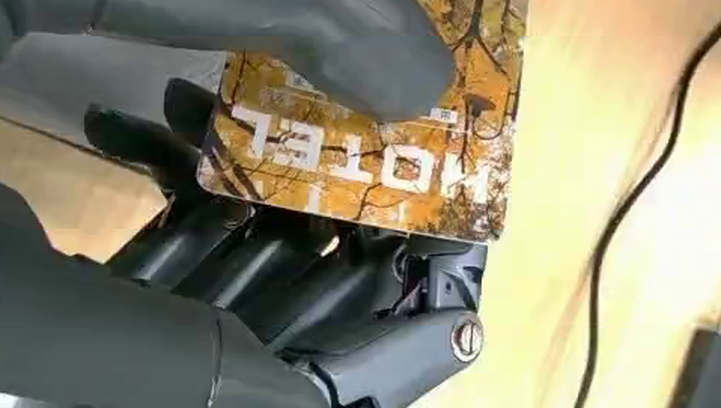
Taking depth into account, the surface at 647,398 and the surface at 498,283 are 155 mm apart.
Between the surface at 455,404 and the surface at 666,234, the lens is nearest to the surface at 455,404.
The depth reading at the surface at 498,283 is 312 mm.
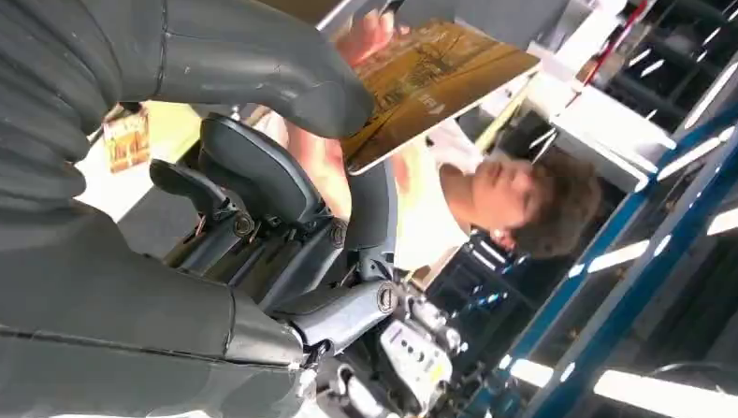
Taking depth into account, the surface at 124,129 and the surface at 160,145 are 70 mm apart.
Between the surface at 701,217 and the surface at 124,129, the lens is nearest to the surface at 124,129.
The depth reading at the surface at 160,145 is 575 mm.
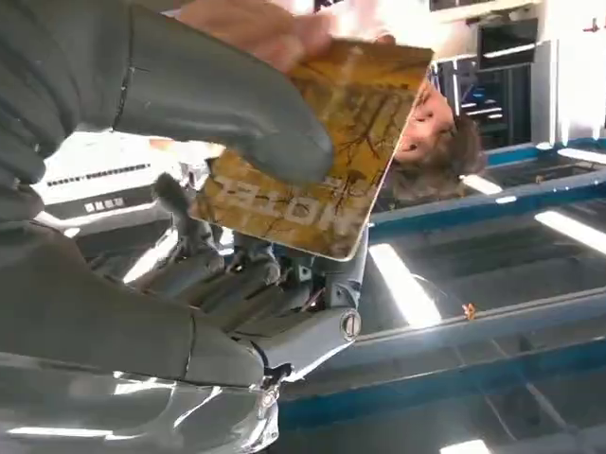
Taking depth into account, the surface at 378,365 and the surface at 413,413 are 411 mm apart.
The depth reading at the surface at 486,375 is 2298 mm.
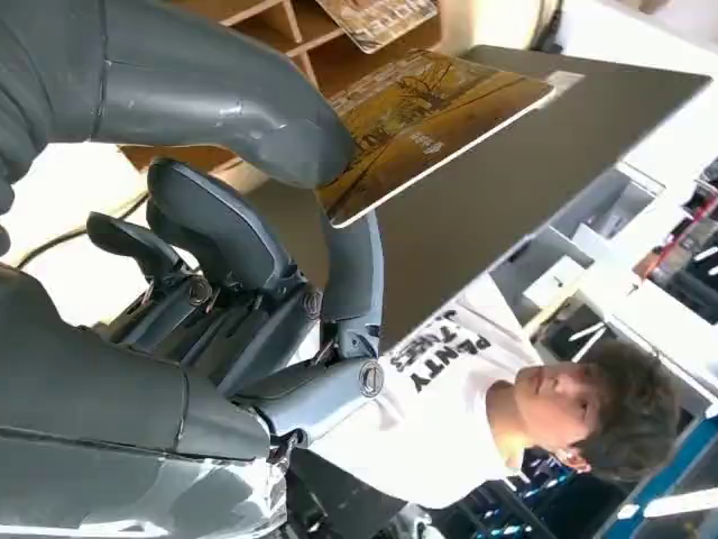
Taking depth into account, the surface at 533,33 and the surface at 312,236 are 482 mm apart.
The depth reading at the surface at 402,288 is 331 mm.
